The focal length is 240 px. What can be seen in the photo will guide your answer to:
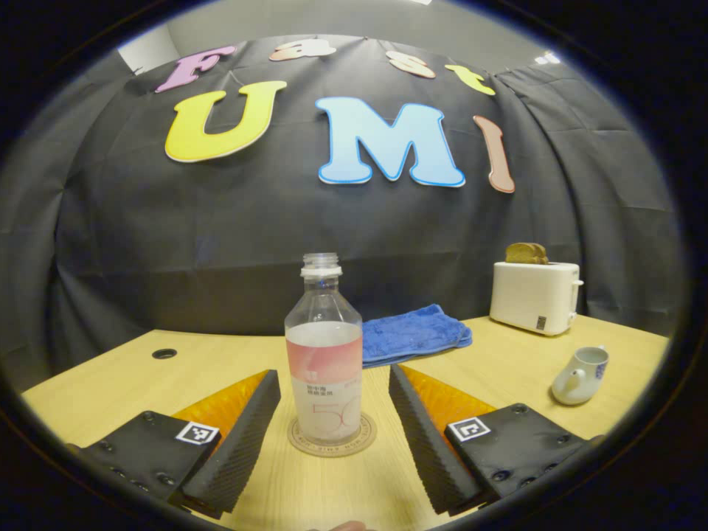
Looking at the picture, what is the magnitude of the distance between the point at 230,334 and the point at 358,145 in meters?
0.58

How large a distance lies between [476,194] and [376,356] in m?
0.51

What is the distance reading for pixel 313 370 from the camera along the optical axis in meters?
0.15

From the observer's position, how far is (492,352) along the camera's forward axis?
0.35 metres

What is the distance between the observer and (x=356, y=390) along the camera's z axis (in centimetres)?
17.0

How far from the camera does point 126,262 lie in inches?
15.57

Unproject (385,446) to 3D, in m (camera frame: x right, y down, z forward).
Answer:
(0.039, 0.202, 0.167)

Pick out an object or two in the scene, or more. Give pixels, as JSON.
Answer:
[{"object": "round coaster", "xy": [340, 450]}, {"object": "teapot", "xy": [580, 366]}, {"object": "clear water bottle", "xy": [324, 368]}]

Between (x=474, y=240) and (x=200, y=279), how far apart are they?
0.65 m

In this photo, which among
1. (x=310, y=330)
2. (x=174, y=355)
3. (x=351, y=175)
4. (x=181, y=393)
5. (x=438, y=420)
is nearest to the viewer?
(x=438, y=420)

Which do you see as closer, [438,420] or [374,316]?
[438,420]

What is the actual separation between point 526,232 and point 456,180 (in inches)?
12.01

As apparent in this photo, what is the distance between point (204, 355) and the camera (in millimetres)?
357

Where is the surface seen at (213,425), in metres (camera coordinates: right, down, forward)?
(-0.058, 0.079, 0.065)

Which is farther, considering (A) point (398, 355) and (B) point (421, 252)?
(B) point (421, 252)

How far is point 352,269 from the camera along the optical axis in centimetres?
48.8

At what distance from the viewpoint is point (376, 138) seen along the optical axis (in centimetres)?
48.8

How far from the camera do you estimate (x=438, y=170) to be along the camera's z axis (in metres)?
0.51
